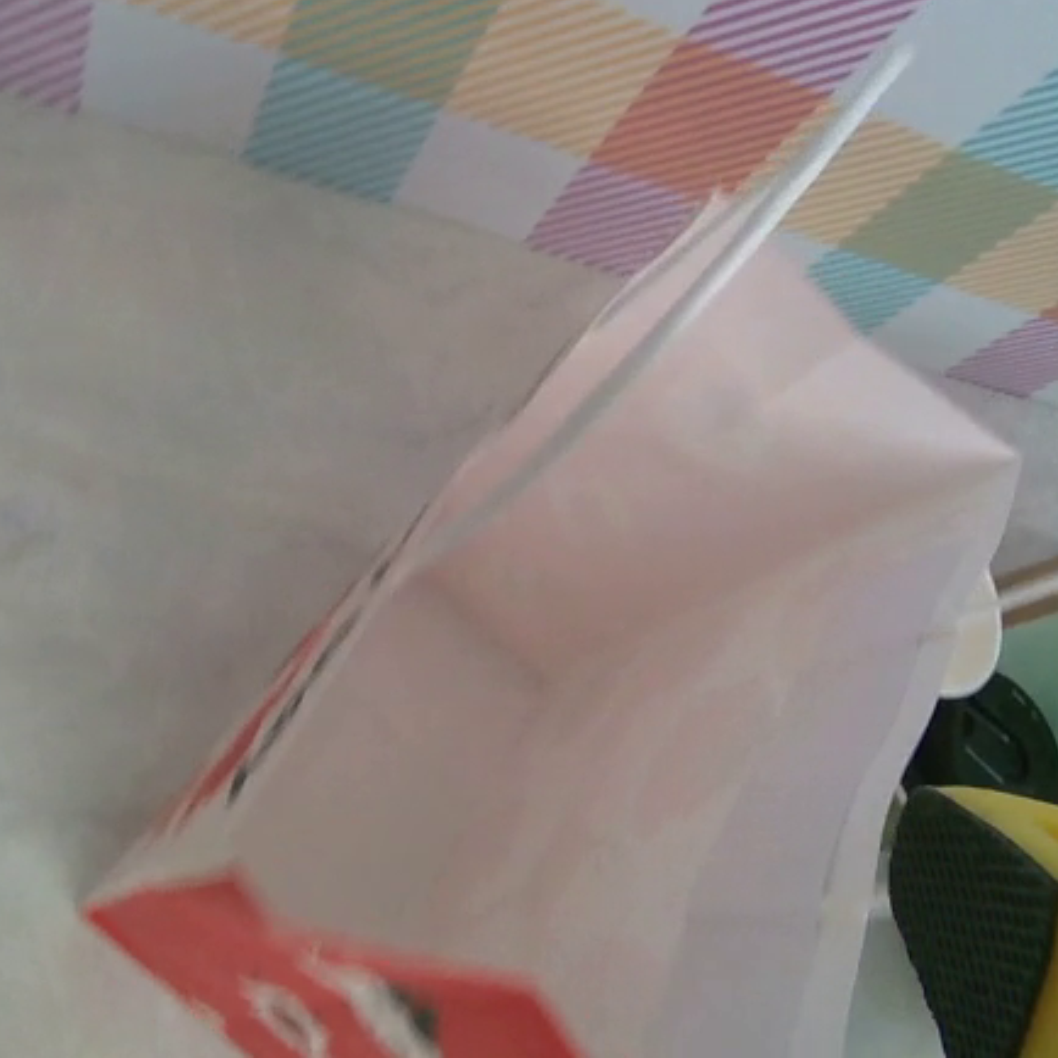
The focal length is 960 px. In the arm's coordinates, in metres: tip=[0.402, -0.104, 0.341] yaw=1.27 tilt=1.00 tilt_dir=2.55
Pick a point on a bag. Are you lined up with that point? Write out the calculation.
Bag: at (552, 803)
Where the gripper would land, going straight down: (71, 939)
Error right in the image ≈ 0.161 m
Error up in the image ≈ 0.046 m
Image right, in the arm's axes = (cos(yaw), sin(yaw)) = (cos(1.27), sin(1.27)) = (0.296, 0.955)
Image up, in the arm's axes = (-sin(yaw), cos(yaw)) = (-0.955, 0.296)
Move = error right * image right + error up * image up = 0.161 * (0.296, 0.955) + 0.046 * (-0.955, 0.296) = (0.004, 0.167) m
New position = tip + move = (0.402, -0.104) + (0.004, 0.167) = (0.406, 0.063) m
Distance to move = sqrt(0.004^2 + 0.167^2) = 0.167 m
Lined up (within 0.02 m)? 0.167 >= 0.02, so no
